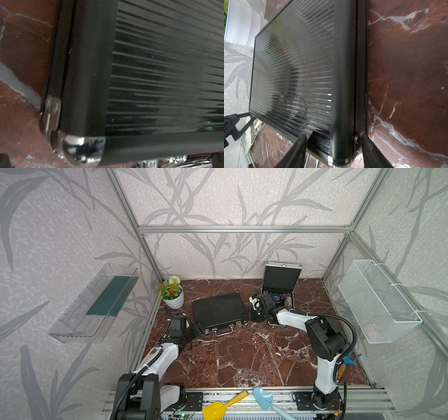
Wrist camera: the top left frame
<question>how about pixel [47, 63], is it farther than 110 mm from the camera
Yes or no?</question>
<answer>yes</answer>
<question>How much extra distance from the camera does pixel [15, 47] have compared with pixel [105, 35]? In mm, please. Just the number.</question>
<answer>41</answer>
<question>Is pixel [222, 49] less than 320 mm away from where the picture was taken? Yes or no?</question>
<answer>yes</answer>
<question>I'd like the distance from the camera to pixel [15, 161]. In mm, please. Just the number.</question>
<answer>145</answer>
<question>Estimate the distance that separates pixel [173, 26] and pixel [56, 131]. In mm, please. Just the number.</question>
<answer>79</answer>
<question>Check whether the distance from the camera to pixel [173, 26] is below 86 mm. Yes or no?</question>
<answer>no</answer>
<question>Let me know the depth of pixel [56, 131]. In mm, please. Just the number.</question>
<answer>104</answer>
